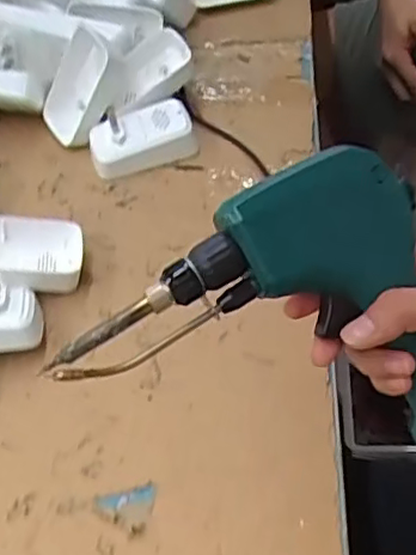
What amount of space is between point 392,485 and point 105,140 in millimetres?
401

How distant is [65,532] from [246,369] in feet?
0.533

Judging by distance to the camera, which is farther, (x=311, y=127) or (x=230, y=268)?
(x=311, y=127)

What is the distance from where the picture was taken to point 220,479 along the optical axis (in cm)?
41.8

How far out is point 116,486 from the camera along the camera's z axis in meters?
0.420

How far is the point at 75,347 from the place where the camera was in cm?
28.8

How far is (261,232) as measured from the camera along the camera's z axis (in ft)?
1.002

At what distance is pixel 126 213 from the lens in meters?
0.587

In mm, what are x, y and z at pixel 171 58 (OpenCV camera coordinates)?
(-31, -197, 660)

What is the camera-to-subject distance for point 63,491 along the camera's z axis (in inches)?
16.61

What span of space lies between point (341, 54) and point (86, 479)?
689 mm

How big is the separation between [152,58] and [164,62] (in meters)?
0.021

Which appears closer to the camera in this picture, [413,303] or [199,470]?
[413,303]

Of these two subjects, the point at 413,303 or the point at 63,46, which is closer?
the point at 413,303

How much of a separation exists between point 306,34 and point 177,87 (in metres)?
0.151

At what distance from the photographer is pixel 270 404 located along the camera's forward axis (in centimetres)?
44.6

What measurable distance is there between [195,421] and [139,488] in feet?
0.195

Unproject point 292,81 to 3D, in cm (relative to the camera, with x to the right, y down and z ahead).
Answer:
(8.3, -18.2, 66.9)

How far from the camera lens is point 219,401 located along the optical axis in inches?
17.81

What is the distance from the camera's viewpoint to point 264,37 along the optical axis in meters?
0.735

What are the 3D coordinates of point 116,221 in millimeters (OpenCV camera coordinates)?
(-75, -44, 580)

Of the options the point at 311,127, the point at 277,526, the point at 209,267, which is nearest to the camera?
the point at 209,267

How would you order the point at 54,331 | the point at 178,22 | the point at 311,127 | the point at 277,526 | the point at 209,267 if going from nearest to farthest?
1. the point at 209,267
2. the point at 277,526
3. the point at 54,331
4. the point at 311,127
5. the point at 178,22
